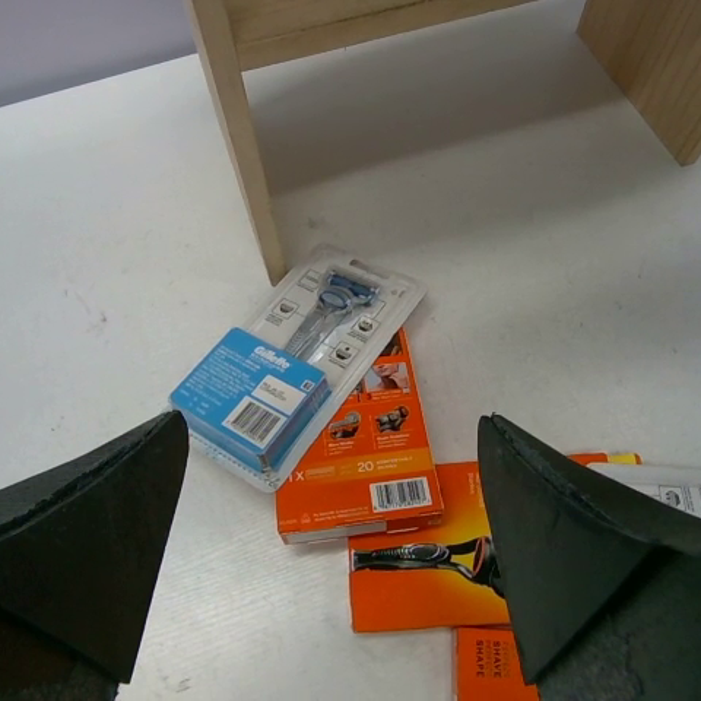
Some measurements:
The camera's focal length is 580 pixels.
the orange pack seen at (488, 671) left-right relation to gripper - Right.
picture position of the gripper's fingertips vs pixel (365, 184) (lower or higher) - Lower.
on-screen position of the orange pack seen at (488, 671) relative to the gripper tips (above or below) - Below.
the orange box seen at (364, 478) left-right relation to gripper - Right.
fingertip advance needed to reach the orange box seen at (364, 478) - 0.084 metres.
